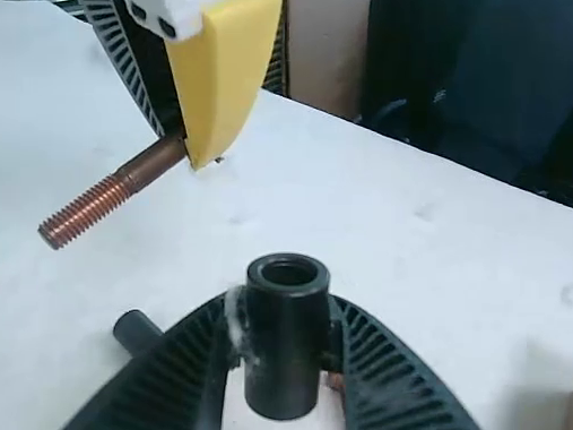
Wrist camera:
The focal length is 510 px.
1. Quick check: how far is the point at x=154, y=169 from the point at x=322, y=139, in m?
About 0.289 m.
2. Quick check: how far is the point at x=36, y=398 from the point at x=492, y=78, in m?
About 0.423 m.
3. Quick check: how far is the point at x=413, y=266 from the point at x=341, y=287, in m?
About 0.052 m.
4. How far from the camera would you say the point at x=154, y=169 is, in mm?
About 150 mm.
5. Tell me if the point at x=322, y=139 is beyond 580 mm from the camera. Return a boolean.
False
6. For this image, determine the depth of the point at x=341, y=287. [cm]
About 28.9 cm.
